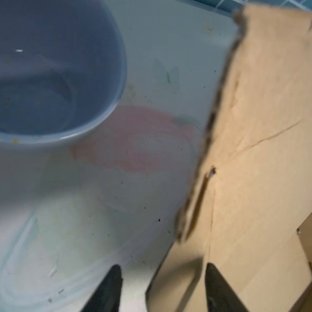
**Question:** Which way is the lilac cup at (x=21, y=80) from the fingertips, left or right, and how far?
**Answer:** left 4.5 inches

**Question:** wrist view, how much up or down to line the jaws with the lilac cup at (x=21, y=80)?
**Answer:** up 3.3 inches

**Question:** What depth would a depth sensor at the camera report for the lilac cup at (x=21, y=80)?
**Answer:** 5.8 inches

